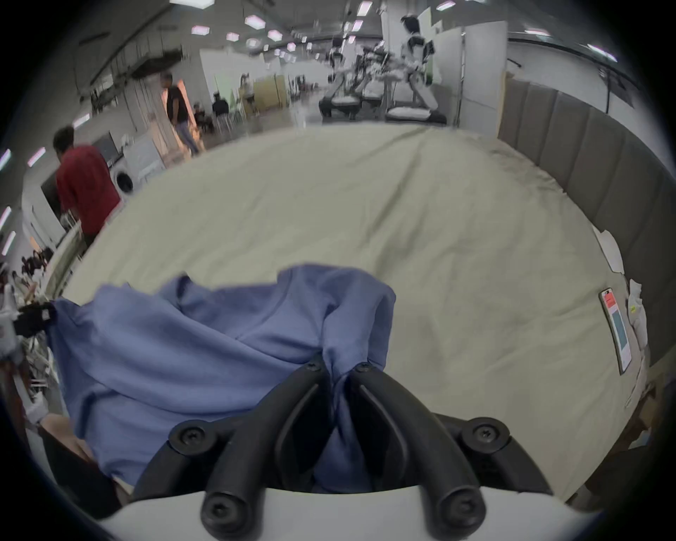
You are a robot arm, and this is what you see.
**Question:** Does the camera see the point at (239, 348) at a greater distance than the point at (224, 137)?
**Answer:** No.

**Question:** Does the camera see the point at (374, 223) at a greater distance than the point at (261, 316)?
**Answer:** Yes.

**Question:** Does the camera see the point at (220, 264) at a greater distance than the point at (410, 310)?
**Answer:** Yes.

**Question:** If I'm looking through this camera, how far away is the point at (178, 187)?
**Answer:** 49.0 cm.

**Question:** Not the pixel distance, the real one: how far is the point at (374, 223) from the point at (261, 316)?
**Answer:** 18.6 cm.

**Question:** how far away is the point at (220, 264) from the point at (178, 187)
**Answer:** 52.0 cm.

